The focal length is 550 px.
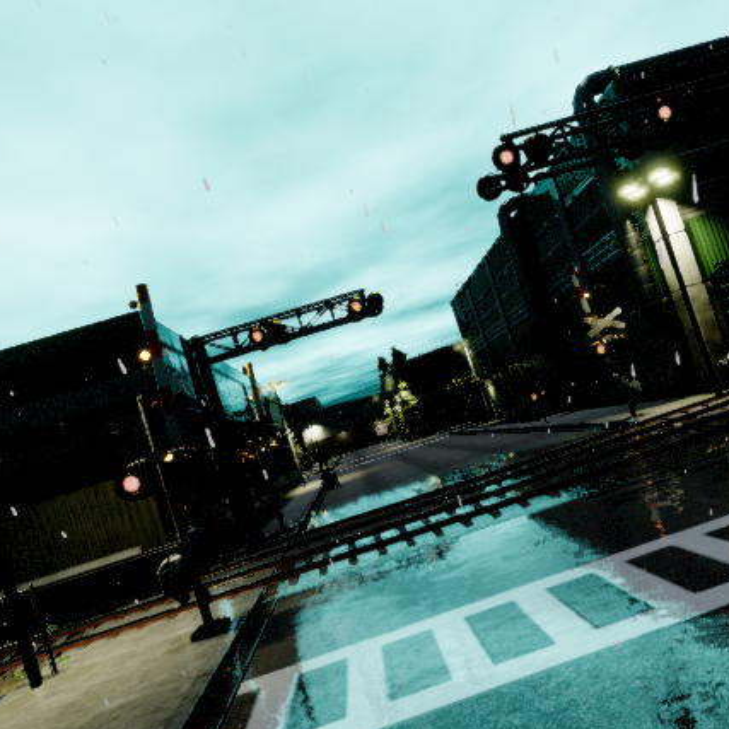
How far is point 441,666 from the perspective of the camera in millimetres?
6977

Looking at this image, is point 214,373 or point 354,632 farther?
point 214,373

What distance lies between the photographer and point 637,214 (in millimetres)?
26762

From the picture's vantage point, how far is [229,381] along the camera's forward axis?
134 ft

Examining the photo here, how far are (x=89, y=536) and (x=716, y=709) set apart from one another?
18575mm

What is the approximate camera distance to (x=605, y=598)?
7.46m

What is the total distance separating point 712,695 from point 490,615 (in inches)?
148

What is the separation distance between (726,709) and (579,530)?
265 inches

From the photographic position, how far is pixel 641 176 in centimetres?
2548

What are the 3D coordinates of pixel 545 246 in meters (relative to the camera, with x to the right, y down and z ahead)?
(12.45, -7.86, 37.80)

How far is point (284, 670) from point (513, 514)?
296 inches

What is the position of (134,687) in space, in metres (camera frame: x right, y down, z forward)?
(-4.05, 5.71, 9.30)

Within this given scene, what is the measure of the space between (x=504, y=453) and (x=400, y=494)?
6871 millimetres

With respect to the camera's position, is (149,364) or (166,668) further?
(149,364)

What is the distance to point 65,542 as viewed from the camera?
1812 centimetres

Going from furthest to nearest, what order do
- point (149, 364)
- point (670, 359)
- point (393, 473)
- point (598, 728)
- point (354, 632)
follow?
point (393, 473), point (670, 359), point (149, 364), point (354, 632), point (598, 728)

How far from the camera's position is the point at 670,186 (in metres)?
25.1

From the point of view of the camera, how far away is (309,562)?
15570 millimetres

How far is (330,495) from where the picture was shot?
36401mm

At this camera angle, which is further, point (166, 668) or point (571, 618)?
point (166, 668)

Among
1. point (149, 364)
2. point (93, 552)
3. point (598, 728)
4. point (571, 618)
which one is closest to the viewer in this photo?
point (598, 728)

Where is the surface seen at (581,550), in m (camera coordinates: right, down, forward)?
(4.04, 3.50, 9.77)

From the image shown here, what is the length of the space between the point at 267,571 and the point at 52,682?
5.90 metres
